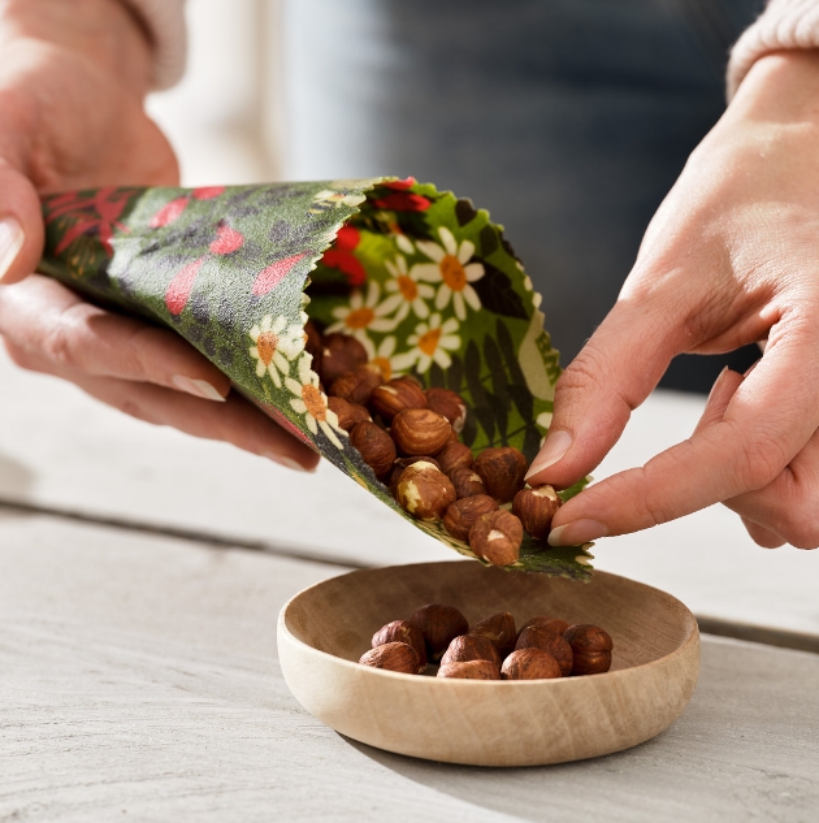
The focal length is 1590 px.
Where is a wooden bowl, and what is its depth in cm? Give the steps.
Location: (489, 705)
Opposite edges: (278, 654), (696, 674)
Size in the image = √((696 - 278)² + (674 - 654)²) = 418 px
Real size ≈ 10.5 cm
Depth = focal length × real size / size in the image = 1590 × 10.5 / 418 = 39.9 cm
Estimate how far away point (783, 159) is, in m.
0.488
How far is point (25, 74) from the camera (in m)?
0.632
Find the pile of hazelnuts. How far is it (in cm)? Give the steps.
Location: (489, 648)
Opposite edges: (372, 642), (609, 650)
Size in the image = √((609 - 372)² + (650 - 642)²) = 237 px
Real size ≈ 6.4 cm
Depth = focal length × real size / size in the image = 1590 × 6.4 / 237 = 42.9 cm
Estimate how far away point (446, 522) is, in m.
0.447
